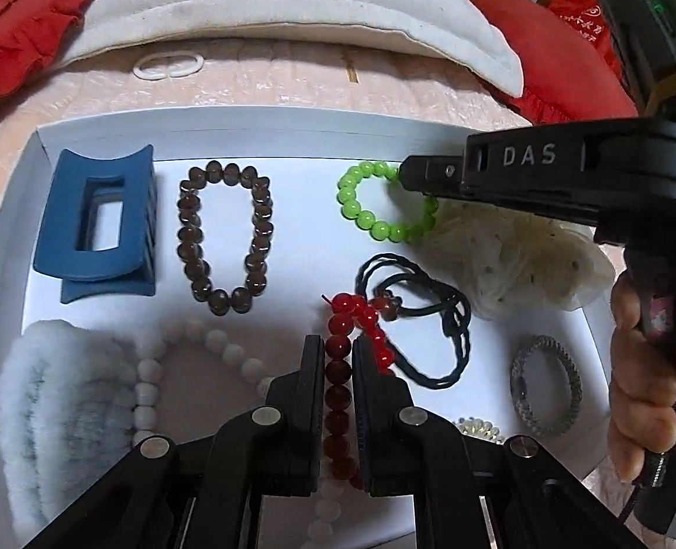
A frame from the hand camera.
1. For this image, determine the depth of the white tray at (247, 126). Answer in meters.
0.171m
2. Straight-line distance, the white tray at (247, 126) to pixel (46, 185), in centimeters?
11.6cm
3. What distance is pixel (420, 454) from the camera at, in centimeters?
6.7cm
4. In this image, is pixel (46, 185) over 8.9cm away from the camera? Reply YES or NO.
YES
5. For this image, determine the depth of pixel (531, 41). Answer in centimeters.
32.2cm
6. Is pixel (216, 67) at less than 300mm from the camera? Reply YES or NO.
YES
